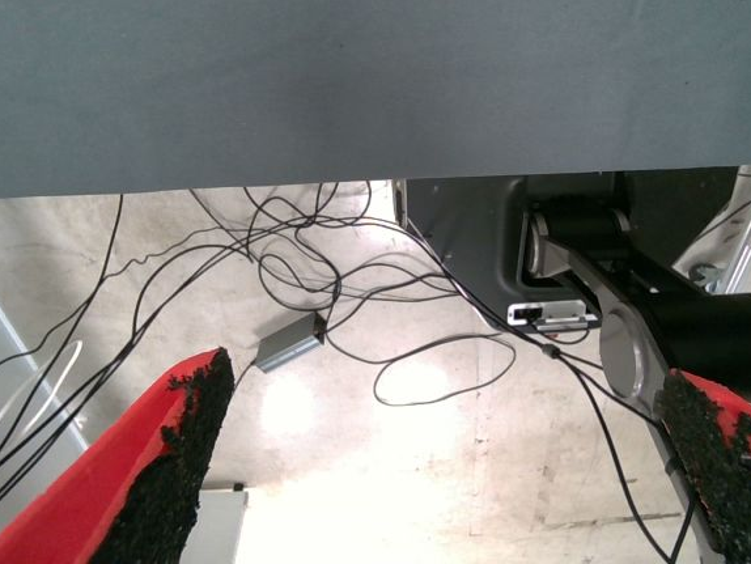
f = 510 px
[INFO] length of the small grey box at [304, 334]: 0.7 ft.
